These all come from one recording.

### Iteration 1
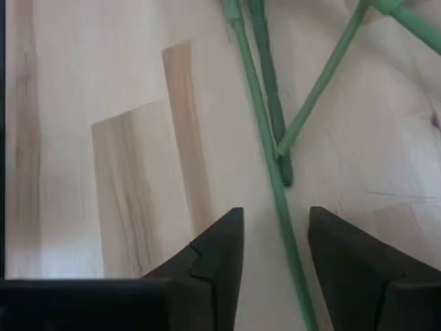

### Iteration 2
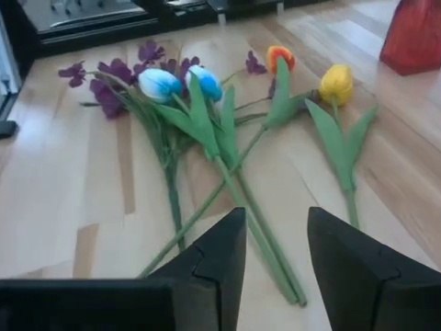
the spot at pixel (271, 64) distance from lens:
0.351 m
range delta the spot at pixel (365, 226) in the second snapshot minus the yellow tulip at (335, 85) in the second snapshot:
-0.085 m
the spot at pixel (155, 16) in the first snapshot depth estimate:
0.136 m
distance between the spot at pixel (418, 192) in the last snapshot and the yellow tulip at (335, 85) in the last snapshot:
0.128 m
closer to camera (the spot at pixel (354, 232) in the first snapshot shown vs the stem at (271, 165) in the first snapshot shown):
the spot at pixel (354, 232) in the first snapshot shown
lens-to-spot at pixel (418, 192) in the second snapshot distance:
0.209 m
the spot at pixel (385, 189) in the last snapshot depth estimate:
0.215 m
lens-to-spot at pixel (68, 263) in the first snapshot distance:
0.124 m
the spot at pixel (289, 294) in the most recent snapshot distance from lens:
0.172 m
